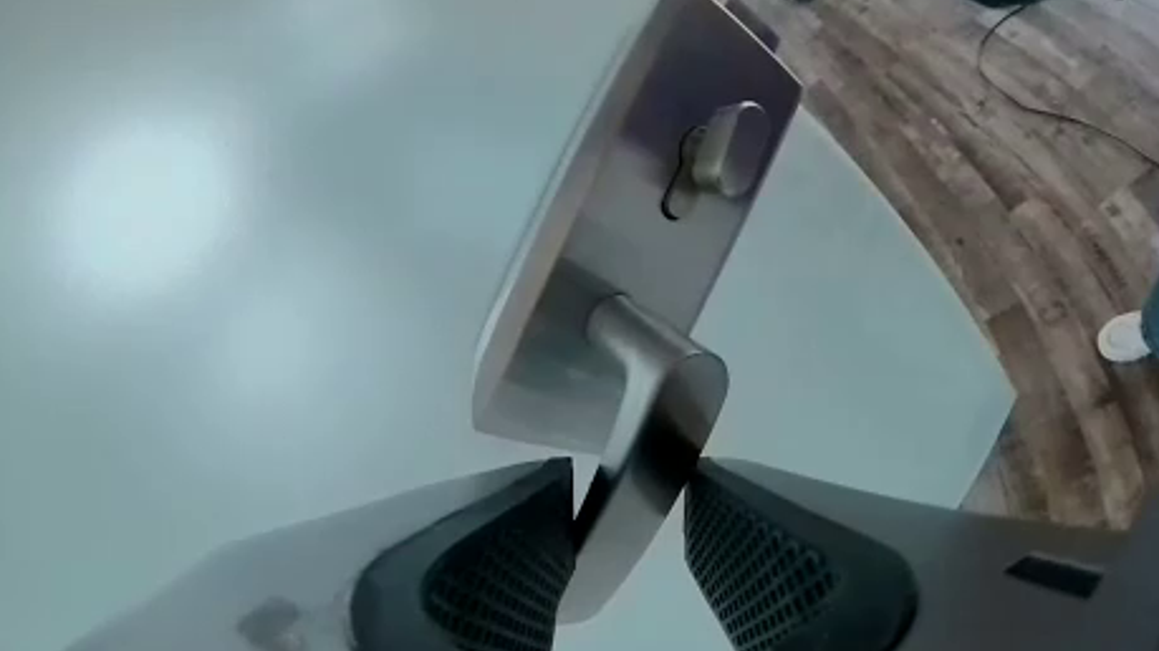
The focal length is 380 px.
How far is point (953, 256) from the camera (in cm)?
84.7
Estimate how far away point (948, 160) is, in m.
0.924
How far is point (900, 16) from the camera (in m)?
1.189
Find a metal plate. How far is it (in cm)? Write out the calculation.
Location: (602, 238)
Edge pixels: (550, 190), (718, 271)
Span in the image = sqrt((718 - 550)**2 + (271 - 190)**2) = 187 px
Physical span ~ 6.4 cm
Distance from the camera = focal length * physical span / span in the image = 380 * 6.4 / 187 = 13.0 cm
